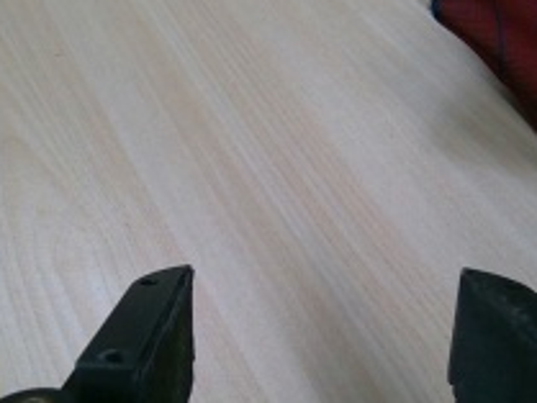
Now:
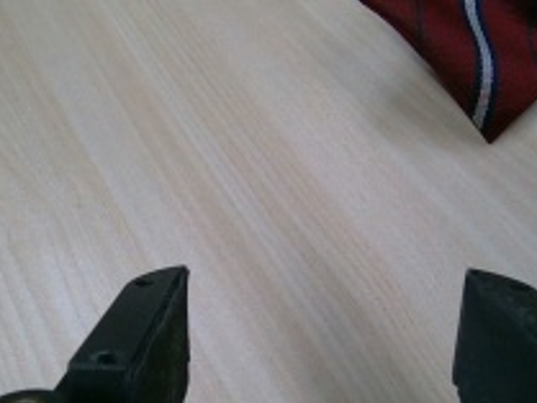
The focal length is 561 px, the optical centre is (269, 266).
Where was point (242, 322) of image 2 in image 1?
[300, 355]
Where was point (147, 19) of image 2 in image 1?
[199, 29]
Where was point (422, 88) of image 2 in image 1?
[493, 110]
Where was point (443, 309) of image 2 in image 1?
hidden
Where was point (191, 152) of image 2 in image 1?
[245, 172]
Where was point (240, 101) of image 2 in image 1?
[297, 119]
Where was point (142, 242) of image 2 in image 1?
[193, 266]
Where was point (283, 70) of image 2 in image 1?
[343, 87]
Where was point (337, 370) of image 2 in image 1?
out of view
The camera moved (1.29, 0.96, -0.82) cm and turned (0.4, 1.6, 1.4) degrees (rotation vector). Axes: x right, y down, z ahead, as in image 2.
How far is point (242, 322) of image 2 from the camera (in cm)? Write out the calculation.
Match in image 1: (300, 355)
Lens distortion: small
Without the rotation = (300, 355) rotated by (-0.4, -1.6, -1.4) degrees = (287, 358)
Shift in x = 287 - 242 = 45 px
Pixels from centre = 287 - 269 = 18 px
Depth = (focal length * move right - pixels from centre * move ahead) / shift = (561 * 1.29 - 18 * (-0.82)) / 45 = (723.69 - (-14.76)) / 45 = 738.45 / 45 = 16.4 cm
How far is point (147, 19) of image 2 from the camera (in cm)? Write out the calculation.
Match in image 1: (199, 29)
Lens distortion: small
Without the rotation = (199, 29) rotated by (-0.4, -1.6, -1.4) degrees = (178, 35)
Shift in x = 178 - 147 = 31 px
Pixels from centre = 178 - 269 = -91 px
Depth = (focal length * move right - pixels from centre * move ahead) / shift = (561 * 1.29 - (-91) * (-0.82)) / 31 = (723.69 - 74.62) / 31 = 649.07 / 31 = 20.9 cm
